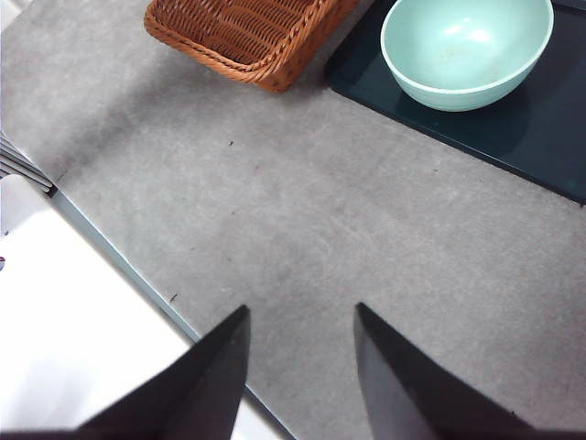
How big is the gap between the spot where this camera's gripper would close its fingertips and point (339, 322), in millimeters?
198

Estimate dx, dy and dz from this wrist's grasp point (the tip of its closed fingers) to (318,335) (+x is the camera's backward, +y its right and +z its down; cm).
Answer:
(-19.1, 1.3, 5.9)

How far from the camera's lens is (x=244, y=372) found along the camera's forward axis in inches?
4.40

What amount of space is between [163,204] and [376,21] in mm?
278

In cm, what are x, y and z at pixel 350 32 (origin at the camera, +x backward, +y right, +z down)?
(-41.4, 5.0, -18.6)

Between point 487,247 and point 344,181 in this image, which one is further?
point 344,181

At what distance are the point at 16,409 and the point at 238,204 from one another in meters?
0.272

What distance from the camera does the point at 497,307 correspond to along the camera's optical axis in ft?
0.931

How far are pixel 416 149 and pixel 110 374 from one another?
32.2 centimetres

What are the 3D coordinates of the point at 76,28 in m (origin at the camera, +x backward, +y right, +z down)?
(-0.569, -0.308, -0.261)

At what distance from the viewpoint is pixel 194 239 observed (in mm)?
381

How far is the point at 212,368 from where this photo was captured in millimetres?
86

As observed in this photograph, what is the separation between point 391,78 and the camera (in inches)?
14.93

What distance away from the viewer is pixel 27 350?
0.390 m

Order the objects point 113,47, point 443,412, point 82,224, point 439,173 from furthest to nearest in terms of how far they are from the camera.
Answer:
point 113,47, point 82,224, point 439,173, point 443,412

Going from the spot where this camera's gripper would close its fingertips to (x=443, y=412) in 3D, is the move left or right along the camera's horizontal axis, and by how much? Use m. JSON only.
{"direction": "right", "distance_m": 0.023}

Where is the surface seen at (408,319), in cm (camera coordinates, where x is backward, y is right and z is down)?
(-29.8, 7.8, 7.3)

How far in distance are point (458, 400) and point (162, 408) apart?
0.170 ft

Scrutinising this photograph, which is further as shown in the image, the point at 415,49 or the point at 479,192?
the point at 415,49

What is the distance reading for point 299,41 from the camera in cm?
35.1

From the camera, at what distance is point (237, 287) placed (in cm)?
34.9

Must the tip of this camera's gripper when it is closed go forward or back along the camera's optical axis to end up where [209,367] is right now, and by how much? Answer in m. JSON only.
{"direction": "back", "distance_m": 0.037}

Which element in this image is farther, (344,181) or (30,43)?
(30,43)

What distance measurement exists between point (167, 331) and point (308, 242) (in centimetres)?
14.3

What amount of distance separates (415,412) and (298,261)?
0.879 ft

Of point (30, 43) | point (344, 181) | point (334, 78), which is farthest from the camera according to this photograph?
point (30, 43)

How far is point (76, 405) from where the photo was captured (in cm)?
35.2
